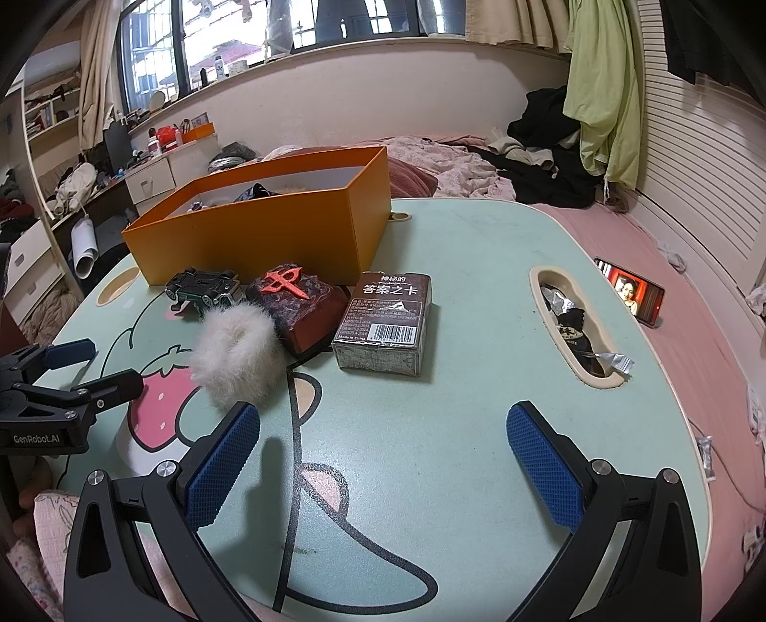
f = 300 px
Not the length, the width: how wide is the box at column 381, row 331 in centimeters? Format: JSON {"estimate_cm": 4}
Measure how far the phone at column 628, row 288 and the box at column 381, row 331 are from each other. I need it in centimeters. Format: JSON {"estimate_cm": 49}
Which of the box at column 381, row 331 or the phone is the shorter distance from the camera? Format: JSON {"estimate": "box"}
